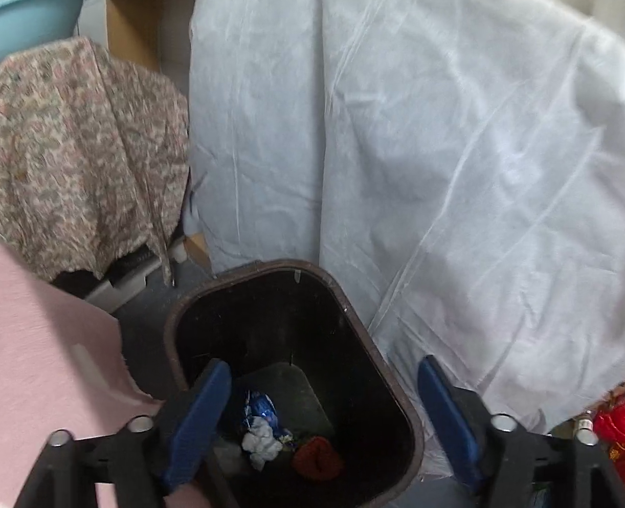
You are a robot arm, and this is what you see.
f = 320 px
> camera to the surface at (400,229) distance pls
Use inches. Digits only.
11.8
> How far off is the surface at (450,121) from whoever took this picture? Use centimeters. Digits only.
22.8
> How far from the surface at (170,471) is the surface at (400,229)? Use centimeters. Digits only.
28.1
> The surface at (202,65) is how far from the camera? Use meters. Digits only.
0.374
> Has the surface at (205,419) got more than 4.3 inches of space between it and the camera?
no
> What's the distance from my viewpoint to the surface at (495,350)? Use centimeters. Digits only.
25.8
